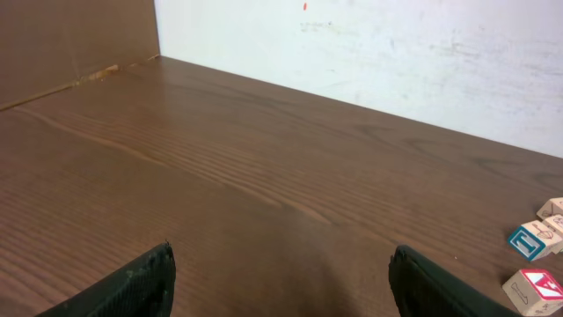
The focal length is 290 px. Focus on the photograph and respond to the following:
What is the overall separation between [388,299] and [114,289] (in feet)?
0.848

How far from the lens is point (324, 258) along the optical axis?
29.0 centimetres

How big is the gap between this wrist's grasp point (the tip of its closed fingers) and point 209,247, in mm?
211

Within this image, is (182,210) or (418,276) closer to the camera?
(418,276)

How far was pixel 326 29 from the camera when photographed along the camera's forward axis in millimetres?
562

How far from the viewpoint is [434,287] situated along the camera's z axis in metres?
0.069

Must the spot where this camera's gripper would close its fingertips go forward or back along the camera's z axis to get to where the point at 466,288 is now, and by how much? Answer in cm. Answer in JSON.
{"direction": "back", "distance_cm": 3.0}

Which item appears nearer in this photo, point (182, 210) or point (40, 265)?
point (40, 265)

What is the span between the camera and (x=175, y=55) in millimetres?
723

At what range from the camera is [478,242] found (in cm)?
33.1

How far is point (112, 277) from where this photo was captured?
0.069 meters

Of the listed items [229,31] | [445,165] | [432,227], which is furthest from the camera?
[229,31]

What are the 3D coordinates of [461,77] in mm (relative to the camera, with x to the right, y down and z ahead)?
(325, -150, 517)

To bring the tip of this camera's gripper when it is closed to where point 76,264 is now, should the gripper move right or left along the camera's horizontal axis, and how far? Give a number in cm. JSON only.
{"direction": "left", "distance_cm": 18.6}

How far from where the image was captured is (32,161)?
0.359 m

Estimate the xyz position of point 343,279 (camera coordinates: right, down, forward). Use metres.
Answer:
(0.057, 0.116, 0.273)

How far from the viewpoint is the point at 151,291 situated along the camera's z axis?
0.262ft

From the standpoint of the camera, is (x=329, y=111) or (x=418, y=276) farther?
(x=329, y=111)

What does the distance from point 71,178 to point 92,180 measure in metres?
0.025

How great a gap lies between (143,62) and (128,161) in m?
0.402

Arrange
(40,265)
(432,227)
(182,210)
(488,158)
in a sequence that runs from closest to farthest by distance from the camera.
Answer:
1. (40,265)
2. (182,210)
3. (432,227)
4. (488,158)

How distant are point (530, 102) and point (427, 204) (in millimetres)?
317

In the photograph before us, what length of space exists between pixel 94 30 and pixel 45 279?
1.678 feet

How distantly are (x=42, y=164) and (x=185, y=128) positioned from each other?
18.9cm

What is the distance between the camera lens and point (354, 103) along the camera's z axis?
618 mm

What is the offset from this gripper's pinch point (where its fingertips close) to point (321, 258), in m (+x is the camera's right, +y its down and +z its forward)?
(0.039, 0.067, 0.195)

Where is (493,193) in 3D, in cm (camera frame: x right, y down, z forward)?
(30.7, 5.0, 41.3)
